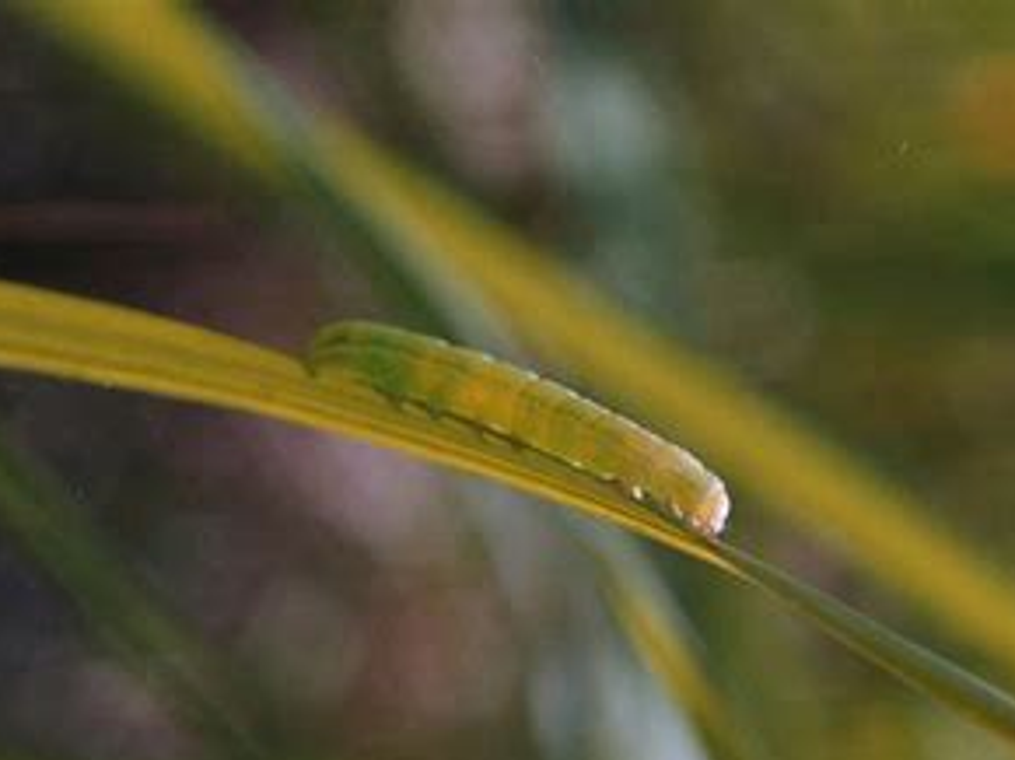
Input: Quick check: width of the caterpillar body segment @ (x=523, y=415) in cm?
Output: 0.4 cm
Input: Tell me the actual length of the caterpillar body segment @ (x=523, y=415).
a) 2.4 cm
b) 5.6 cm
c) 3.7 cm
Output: a)
